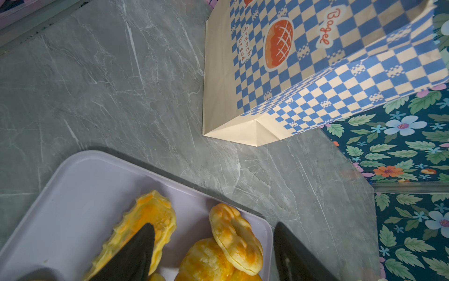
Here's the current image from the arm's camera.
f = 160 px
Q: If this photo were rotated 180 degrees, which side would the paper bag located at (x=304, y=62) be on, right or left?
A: left
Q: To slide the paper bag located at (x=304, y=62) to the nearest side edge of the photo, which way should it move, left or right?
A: right
